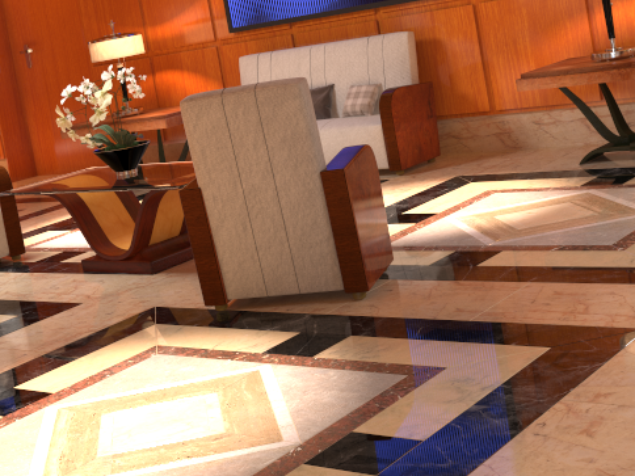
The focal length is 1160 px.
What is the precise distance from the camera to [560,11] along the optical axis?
7.72 m

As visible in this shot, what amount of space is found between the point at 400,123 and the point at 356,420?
4.51m

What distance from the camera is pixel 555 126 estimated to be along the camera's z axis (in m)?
8.02

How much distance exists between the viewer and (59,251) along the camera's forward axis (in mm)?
7265

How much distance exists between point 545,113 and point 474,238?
258 centimetres

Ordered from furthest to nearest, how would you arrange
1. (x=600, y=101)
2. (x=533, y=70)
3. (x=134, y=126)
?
(x=134, y=126) → (x=600, y=101) → (x=533, y=70)

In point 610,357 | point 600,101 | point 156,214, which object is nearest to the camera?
point 610,357

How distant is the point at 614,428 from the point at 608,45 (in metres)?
4.82

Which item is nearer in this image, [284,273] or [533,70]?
[284,273]

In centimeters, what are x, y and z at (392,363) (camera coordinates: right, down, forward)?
(25, 42, 405)

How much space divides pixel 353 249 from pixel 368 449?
5.14ft

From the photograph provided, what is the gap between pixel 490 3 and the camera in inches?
315

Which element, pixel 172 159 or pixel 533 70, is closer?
pixel 533 70

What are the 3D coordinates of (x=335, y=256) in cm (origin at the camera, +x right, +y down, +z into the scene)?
(7, 7, 487)

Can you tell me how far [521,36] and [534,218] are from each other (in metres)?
2.37

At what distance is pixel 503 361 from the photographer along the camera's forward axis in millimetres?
3905

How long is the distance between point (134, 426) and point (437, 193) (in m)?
3.60

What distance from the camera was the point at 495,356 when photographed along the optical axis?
13.0 feet

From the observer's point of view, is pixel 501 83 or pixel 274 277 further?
pixel 501 83

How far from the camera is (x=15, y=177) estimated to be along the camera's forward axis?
38.4ft

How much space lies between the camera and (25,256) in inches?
287

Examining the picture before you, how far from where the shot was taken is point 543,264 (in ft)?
16.5

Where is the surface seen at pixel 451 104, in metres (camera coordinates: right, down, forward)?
(0.95, -0.96, 8.38)
